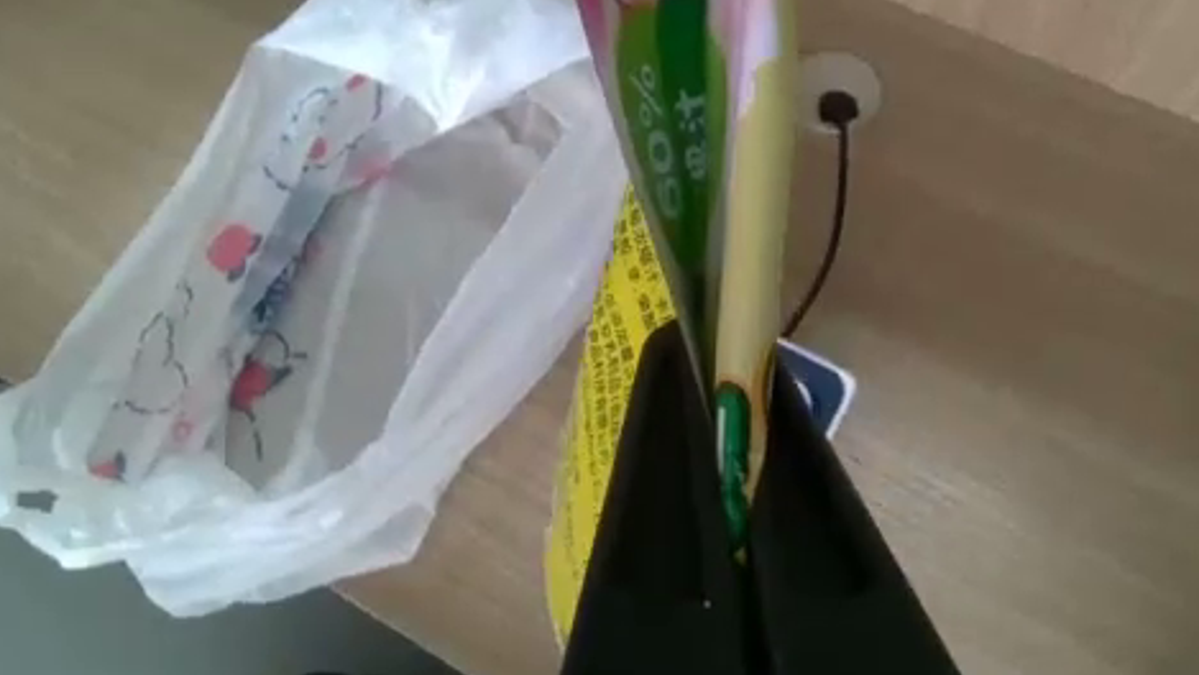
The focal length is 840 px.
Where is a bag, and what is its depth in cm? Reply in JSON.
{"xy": [302, 341], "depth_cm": 48.5}
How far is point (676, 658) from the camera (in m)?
0.077
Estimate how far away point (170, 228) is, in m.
0.428
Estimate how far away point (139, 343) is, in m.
0.424
